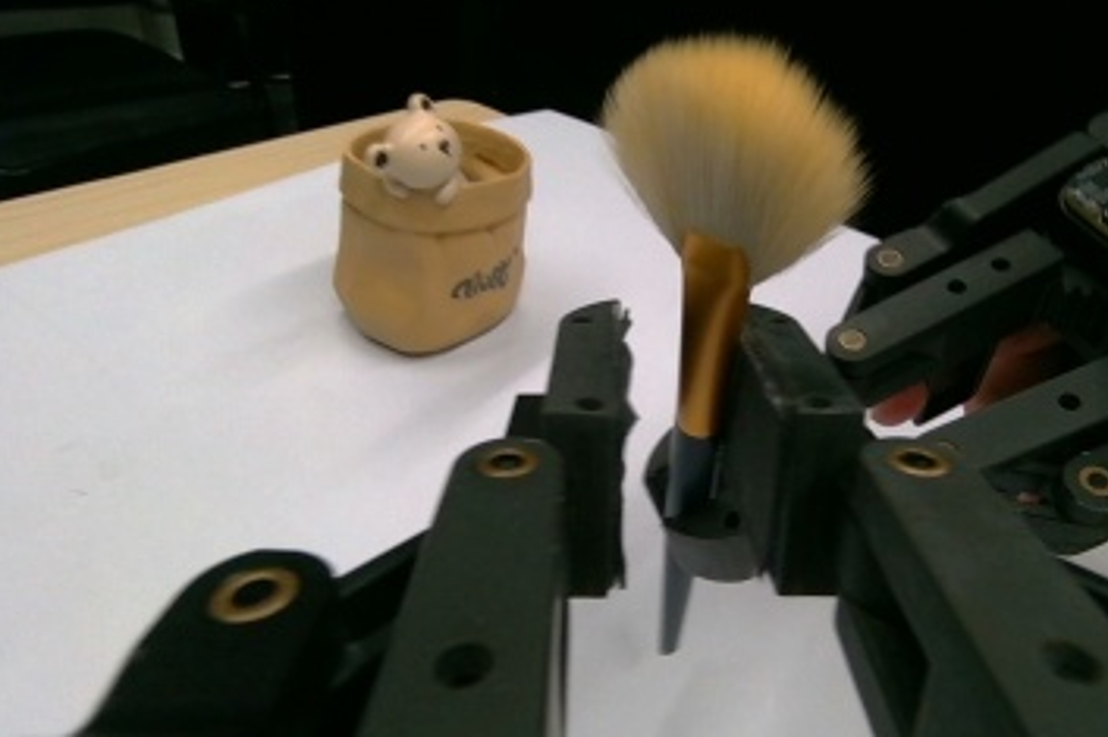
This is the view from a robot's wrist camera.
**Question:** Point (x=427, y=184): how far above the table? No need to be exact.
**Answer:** 3 inches

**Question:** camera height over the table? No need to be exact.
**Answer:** 8 inches

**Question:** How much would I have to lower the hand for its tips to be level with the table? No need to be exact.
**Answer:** 5 inches

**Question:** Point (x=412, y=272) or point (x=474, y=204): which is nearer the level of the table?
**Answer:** point (x=412, y=272)

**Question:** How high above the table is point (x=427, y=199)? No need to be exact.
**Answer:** 3 inches

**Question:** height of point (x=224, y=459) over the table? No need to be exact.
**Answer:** 0 inches

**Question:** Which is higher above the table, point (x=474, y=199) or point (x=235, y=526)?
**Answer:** point (x=474, y=199)

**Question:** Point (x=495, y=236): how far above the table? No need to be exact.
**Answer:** 2 inches

